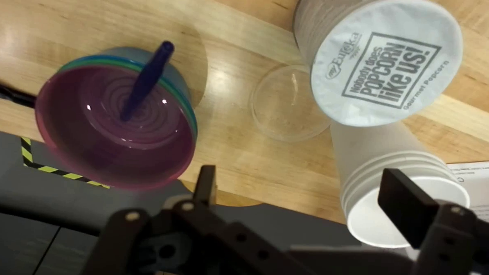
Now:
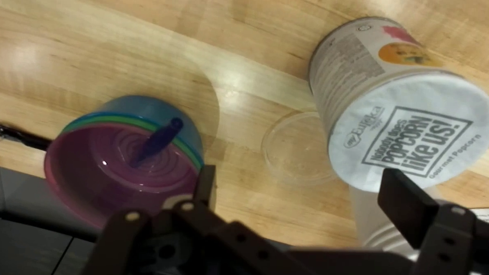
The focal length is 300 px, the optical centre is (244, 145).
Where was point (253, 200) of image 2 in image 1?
[242, 160]
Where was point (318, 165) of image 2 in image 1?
[303, 121]
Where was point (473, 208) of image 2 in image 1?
[448, 164]
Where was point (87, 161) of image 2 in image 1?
[78, 114]
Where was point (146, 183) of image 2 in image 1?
[135, 139]
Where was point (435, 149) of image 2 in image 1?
[408, 79]
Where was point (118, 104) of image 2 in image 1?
[108, 52]
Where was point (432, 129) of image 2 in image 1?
[405, 57]
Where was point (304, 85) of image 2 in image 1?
[289, 37]
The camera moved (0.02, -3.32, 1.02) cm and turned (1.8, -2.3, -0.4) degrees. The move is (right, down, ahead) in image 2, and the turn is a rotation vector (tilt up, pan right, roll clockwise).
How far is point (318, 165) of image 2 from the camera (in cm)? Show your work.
Match in image 1: (303, 121)
Lens distortion: small
Without the rotation = (303, 121) rotated by (-1.8, 2.3, 0.4) degrees = (316, 131)
Shift in y = 131 − 165 = -34 px
Pixels from centre = 131 − 145 = -14 px
Depth = (focal length × move down − pixels from centre × move ahead) ÷ shift = (300 × (-3.32) − (-14) × 1.02) ÷ (-34) = (-996 − (-14.28)) ÷ (-34) = -981.72 ÷ (-34) = 28.9 cm
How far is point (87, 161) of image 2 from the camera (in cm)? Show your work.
Match in image 1: (78, 114)
Lens distortion: small
Without the rotation = (78, 114) rotated by (-1.8, 2.3, 0.4) degrees = (94, 123)
Shift in y = 123 − 161 = -38 px
Pixels from centre = 123 − 145 = -22 px
Depth = (focal length × move down − pixels from centre × move ahead) ÷ shift = (300 × (-3.32) − (-22) × 1.02) ÷ (-38) = (-996 − (-22.44)) ÷ (-38) = -973.56 ÷ (-38) = 25.6 cm
